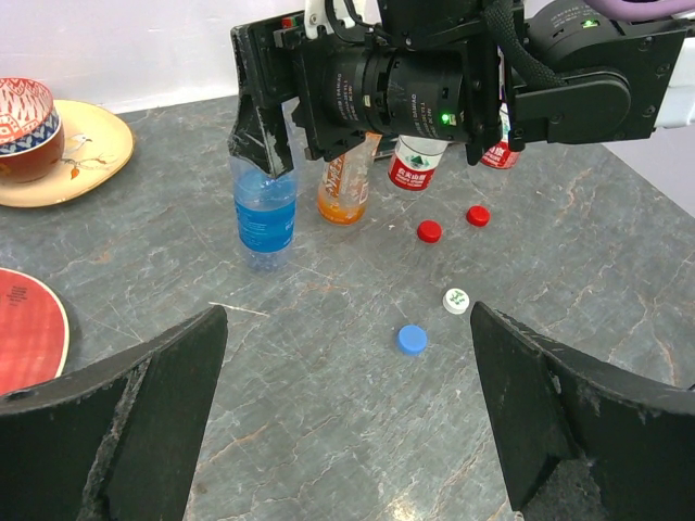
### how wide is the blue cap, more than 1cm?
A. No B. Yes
B. Yes

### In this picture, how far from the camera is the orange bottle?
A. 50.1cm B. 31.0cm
A. 50.1cm

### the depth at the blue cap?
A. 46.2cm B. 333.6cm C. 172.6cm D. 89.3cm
A. 46.2cm

